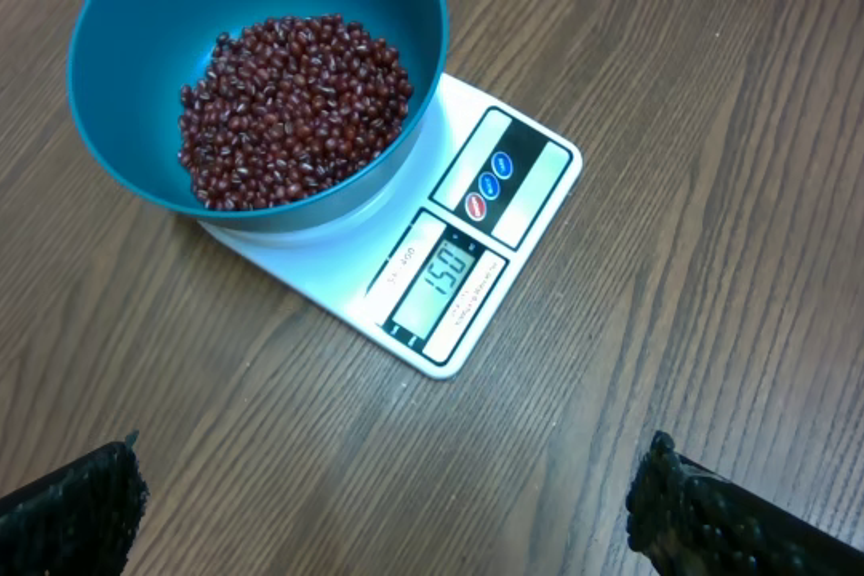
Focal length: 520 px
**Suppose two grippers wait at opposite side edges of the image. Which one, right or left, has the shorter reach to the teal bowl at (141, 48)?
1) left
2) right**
1) left

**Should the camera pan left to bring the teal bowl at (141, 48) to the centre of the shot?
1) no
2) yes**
2) yes

